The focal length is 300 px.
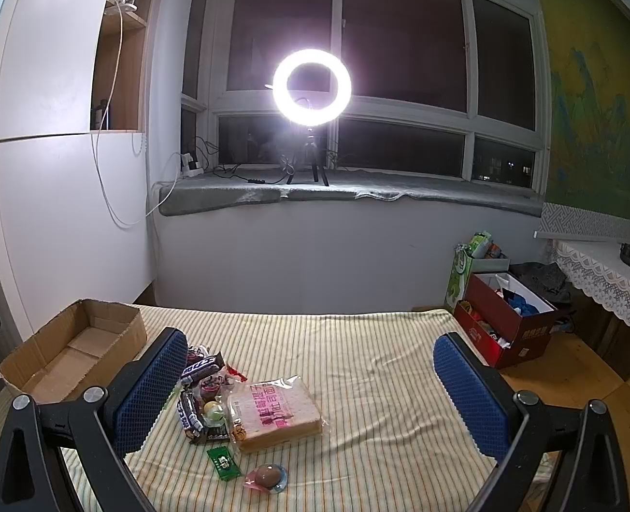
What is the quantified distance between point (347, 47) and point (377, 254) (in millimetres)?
1246

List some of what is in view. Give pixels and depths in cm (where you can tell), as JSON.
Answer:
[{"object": "ring light", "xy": [311, 85]}, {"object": "bagged bread slice", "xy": [275, 412], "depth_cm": 31.3}, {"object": "green bag", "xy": [467, 264], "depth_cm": 95.7}, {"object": "green sachet", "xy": [224, 462], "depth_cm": 26.4}, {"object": "striped yellow cloth", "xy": [378, 376], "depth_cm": 42.6}, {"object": "lace-covered side table", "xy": [616, 279]}]

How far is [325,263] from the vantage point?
3.304 ft

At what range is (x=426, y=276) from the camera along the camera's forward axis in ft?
3.47

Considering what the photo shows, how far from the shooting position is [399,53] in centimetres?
142.1

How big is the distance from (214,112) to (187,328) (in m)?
1.37

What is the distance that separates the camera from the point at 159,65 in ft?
2.56

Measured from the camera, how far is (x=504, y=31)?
1.31m

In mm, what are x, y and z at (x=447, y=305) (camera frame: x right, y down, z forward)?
(522, 199, 1087)

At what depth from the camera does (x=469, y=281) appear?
947 millimetres

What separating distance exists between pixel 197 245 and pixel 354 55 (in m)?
1.36

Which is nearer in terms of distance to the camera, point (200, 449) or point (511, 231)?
point (200, 449)

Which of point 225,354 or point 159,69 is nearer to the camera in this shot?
point 225,354

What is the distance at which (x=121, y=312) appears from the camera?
1.464 feet

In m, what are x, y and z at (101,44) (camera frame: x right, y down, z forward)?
(-0.734, -0.727, 0.625)

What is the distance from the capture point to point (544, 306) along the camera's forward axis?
73.5 centimetres

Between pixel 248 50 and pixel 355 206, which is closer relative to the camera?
pixel 355 206

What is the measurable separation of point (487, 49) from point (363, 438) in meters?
2.20
